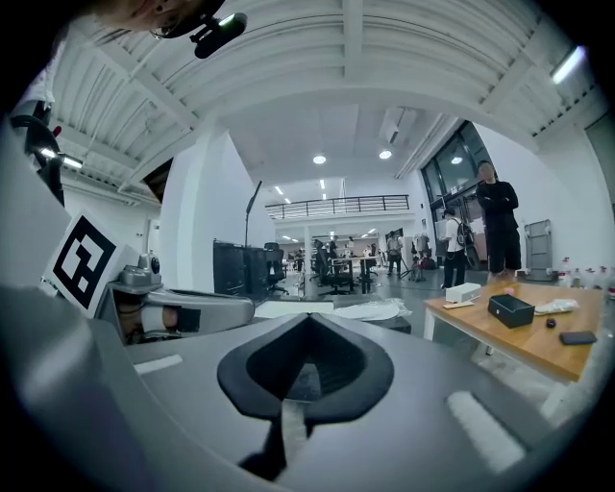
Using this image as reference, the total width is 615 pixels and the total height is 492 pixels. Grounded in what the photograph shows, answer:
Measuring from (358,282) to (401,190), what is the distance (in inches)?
210.19

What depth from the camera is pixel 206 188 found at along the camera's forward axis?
3.572 feet

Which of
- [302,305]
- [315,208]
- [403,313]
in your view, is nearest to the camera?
[403,313]

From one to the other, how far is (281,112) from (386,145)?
13.915ft

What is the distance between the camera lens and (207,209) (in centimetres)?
111.7

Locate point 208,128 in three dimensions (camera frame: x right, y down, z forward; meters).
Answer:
(-1.057, -1.203, 1.081)

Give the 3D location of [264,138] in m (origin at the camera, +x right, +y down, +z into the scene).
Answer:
(-1.776, -4.152, 4.865)

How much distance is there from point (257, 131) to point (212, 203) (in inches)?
203.20

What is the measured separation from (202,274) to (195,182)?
0.791 metres

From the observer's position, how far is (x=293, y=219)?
6799mm

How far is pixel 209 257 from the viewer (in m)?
1.131

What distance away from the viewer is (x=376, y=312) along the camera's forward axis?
546 millimetres

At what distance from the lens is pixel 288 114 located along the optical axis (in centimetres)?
389.5

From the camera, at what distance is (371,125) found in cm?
411.2

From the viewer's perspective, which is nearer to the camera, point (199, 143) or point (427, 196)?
point (199, 143)

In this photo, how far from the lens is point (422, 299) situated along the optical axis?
2.048 m

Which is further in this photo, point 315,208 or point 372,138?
point 315,208

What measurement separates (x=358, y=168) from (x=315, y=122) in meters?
3.121

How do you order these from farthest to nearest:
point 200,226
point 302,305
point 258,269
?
point 258,269
point 200,226
point 302,305

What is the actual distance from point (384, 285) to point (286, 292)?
2364mm

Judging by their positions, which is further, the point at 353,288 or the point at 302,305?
the point at 353,288

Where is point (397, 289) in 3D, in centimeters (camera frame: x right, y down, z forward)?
(193.1, 101.2, 284.1)

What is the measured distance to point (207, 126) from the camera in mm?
1090
